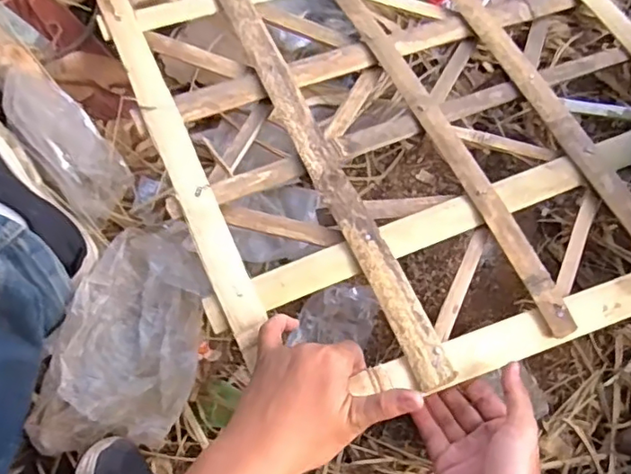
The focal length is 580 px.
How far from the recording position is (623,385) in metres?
0.51

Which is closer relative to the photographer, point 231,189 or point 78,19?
point 231,189

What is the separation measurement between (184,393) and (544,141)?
45.9 cm

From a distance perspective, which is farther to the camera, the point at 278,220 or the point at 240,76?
the point at 240,76

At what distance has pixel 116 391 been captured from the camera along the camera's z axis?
560 millimetres

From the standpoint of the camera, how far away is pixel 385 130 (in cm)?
57.5

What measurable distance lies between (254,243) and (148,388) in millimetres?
172

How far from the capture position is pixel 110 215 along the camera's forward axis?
2.144 feet

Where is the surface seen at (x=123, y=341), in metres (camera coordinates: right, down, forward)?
(-0.184, 0.106, 0.594)

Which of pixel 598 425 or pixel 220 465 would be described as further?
pixel 598 425

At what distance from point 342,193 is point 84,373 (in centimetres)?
30.5

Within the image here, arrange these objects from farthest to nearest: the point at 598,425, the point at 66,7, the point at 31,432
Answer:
the point at 66,7 → the point at 31,432 → the point at 598,425

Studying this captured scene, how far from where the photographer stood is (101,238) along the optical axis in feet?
2.14

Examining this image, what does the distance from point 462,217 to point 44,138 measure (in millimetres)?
415

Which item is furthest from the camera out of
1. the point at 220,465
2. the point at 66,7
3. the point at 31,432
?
the point at 66,7

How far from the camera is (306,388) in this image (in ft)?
1.26

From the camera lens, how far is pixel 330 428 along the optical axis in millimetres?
374

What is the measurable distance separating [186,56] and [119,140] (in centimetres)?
11.8

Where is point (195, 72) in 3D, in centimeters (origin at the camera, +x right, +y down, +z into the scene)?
(-13.0, -18.2, 71.3)

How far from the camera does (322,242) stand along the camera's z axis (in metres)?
0.52

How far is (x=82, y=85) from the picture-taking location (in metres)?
0.72

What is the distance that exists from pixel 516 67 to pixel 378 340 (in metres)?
0.31

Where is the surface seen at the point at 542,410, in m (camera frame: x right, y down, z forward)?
(0.200, 0.153, 0.474)
